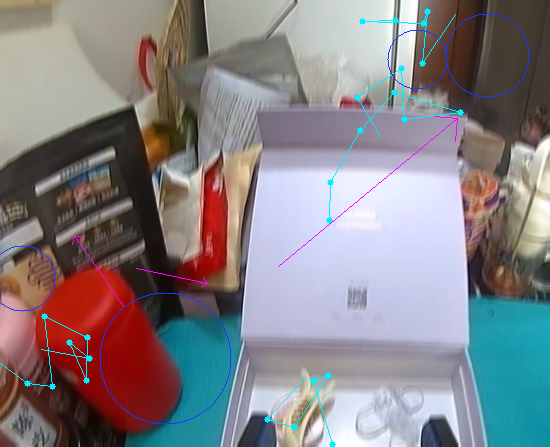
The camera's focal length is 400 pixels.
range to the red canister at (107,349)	30 centimetres.
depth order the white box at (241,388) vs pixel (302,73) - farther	Pixel (302,73).
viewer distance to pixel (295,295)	38 centimetres.
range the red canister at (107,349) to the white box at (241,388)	13 centimetres.
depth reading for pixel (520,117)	268 centimetres.
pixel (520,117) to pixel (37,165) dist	325 centimetres.
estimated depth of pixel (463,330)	34 centimetres.
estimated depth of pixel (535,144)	201 centimetres.
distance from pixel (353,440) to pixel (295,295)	15 centimetres.
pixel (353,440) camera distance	33 centimetres.
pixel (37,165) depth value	33 centimetres.
